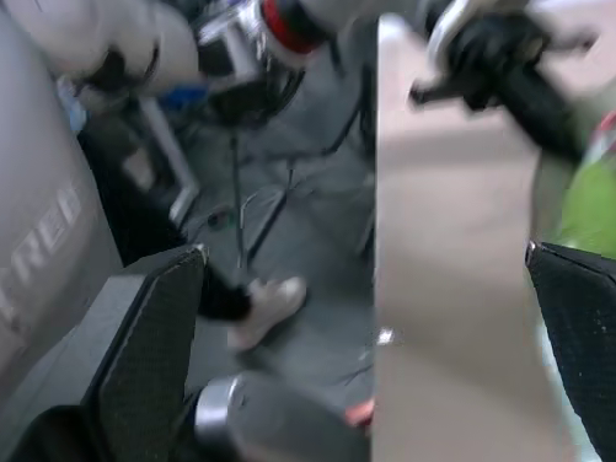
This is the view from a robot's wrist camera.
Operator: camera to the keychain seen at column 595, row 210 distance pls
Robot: 185 millimetres.
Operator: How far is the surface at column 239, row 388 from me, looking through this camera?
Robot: 473 millimetres.
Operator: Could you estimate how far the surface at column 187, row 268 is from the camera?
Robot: 96 millimetres.
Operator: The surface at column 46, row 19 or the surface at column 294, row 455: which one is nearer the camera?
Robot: The surface at column 46, row 19.
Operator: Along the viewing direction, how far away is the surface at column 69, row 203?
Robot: 323 millimetres.
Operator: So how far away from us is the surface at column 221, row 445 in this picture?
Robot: 446 millimetres.
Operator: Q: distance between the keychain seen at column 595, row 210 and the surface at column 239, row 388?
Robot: 375 millimetres.
